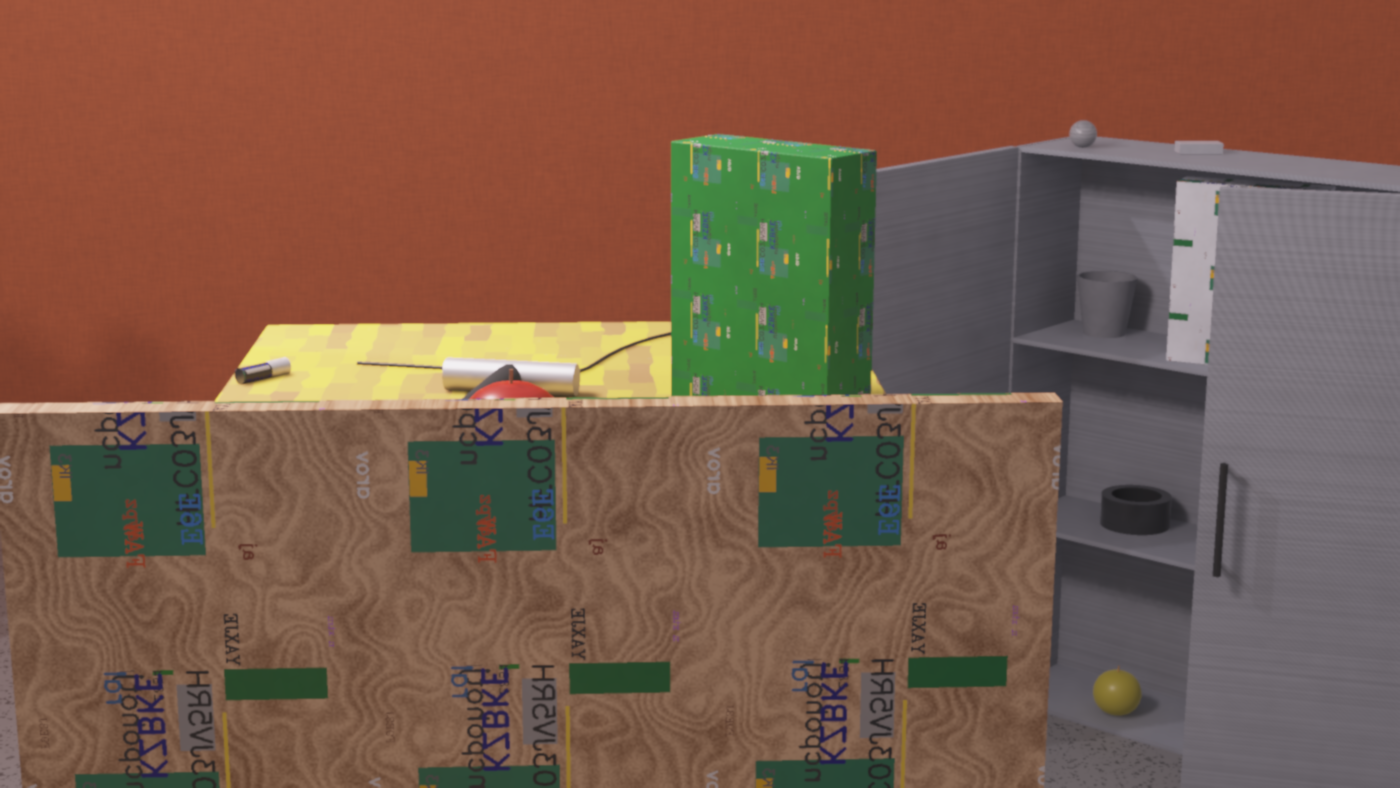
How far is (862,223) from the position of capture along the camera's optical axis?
62.14 inches

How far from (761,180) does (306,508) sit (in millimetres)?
585

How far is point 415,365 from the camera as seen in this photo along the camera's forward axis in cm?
177.6

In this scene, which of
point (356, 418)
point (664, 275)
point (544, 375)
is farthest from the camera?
point (664, 275)

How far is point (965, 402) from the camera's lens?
1.11m

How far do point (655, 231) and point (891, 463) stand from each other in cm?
338.3

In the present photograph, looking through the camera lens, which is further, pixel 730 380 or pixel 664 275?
pixel 664 275

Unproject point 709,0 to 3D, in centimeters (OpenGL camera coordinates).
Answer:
(2.0, 83.2, -435.6)

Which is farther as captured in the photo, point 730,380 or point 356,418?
point 730,380

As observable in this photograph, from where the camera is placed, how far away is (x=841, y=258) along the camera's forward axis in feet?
5.13

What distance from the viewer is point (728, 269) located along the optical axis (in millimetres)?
1615

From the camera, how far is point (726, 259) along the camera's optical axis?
1.61m

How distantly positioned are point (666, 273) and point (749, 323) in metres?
2.89

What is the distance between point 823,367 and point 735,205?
0.14 meters

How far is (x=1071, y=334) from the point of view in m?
3.13

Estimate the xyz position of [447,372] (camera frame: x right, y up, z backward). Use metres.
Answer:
(-0.207, 0.018, -1.689)

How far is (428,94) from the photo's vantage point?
4.36 meters

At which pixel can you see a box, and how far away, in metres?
(771, 267), 1.588 metres
